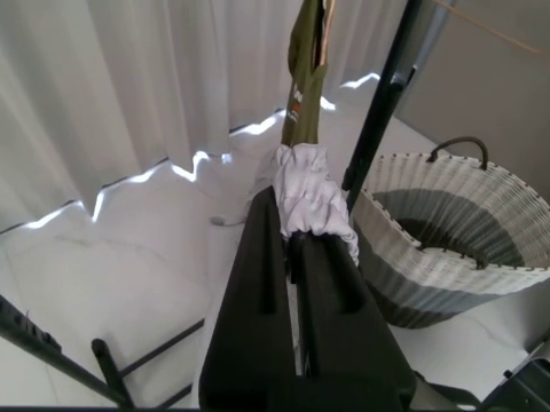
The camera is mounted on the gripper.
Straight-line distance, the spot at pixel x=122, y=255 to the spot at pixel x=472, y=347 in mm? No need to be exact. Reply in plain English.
Straight-line distance, the spot at pixel x=122, y=255 to the spot at pixel x=472, y=347: 1172 mm.
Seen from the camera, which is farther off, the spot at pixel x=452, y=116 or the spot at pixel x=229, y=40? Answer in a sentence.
Between the spot at pixel x=452, y=116 and the spot at pixel x=229, y=40, the more distant from the lens is the spot at pixel x=452, y=116.
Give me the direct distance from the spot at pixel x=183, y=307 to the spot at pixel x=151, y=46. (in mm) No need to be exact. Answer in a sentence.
The segment joining the spot at pixel x=183, y=307 and the spot at pixel x=151, y=46 has a length of 816 mm.
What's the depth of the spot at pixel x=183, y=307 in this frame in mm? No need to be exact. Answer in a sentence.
Judging by eye, the spot at pixel x=183, y=307 is 1169 mm from the camera.
